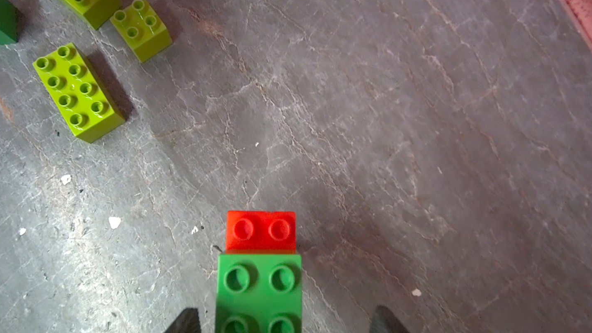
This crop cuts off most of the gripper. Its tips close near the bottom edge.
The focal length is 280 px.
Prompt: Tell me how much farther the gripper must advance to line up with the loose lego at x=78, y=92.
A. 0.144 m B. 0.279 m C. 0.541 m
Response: A.

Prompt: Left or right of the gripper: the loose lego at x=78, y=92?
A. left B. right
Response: A.

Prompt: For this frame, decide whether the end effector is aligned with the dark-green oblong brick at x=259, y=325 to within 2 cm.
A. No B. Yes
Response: B.

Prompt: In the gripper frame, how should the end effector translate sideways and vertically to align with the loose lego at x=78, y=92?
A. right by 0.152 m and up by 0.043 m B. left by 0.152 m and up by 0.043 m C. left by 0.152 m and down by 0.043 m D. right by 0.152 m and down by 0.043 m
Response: B.

